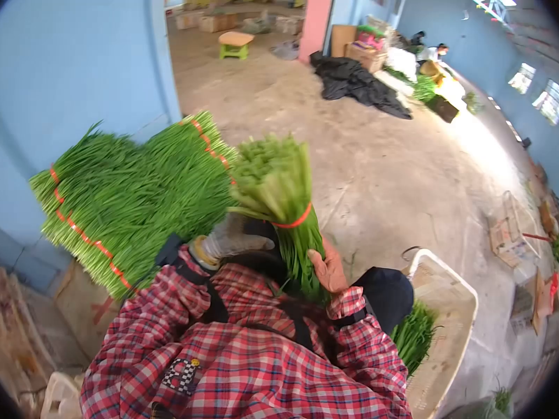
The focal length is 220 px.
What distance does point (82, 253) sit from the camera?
0.54m

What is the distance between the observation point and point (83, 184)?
543 mm

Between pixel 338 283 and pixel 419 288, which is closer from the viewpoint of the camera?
pixel 338 283

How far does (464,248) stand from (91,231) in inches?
82.34

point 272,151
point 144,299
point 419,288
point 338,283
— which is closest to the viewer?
point 272,151

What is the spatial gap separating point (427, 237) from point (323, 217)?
723mm

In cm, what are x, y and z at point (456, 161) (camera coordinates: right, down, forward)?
(178.4, -44.9, 156.5)

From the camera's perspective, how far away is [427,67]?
2.82m

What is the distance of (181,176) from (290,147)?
723mm

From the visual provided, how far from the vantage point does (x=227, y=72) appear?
6.161 ft

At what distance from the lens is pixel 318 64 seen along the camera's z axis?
6.610 ft

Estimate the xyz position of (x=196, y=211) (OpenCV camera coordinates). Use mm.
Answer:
(-337, 12, 828)

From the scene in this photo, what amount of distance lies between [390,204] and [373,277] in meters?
0.82

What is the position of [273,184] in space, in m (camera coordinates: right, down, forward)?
(-0.006, -0.029, 0.241)

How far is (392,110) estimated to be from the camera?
5.981ft

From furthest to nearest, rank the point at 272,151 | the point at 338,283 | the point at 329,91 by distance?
the point at 329,91, the point at 338,283, the point at 272,151

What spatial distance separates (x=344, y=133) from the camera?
147.7cm

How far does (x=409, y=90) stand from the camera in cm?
239.5

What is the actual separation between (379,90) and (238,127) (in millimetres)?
1607

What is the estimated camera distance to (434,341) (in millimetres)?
654

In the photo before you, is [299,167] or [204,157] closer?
[299,167]

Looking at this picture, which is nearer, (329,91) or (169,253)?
(169,253)

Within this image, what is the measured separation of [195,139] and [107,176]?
44.3 cm
